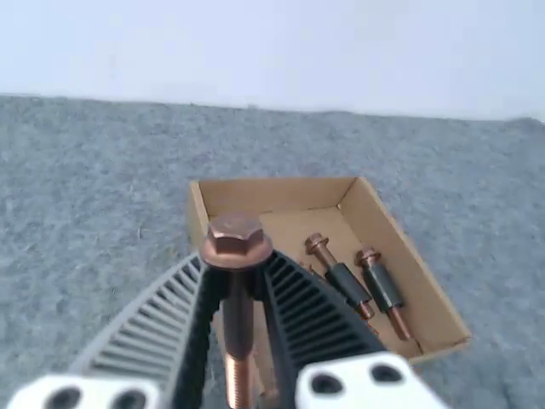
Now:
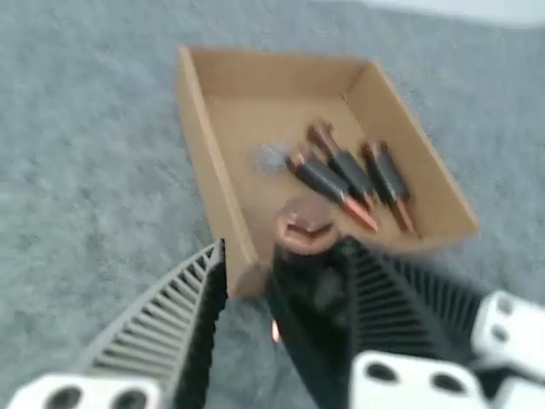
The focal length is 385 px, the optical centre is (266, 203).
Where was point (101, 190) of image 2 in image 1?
hidden
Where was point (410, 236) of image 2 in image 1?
[410, 344]
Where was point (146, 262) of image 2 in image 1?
hidden
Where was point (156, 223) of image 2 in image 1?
hidden
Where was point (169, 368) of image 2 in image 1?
on the gripper
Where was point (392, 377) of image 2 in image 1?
on the gripper
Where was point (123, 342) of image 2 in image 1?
on the gripper
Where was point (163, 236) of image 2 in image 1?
hidden
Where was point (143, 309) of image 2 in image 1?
on the gripper
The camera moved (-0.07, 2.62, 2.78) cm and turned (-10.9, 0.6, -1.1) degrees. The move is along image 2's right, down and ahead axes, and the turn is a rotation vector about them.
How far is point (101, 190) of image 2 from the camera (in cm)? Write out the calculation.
In image 1: hidden, so can't triangulate
Depth by eye ≈ 19.6 cm
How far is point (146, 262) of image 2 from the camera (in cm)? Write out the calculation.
In image 1: hidden, so can't triangulate
Depth by eye ≈ 18.7 cm
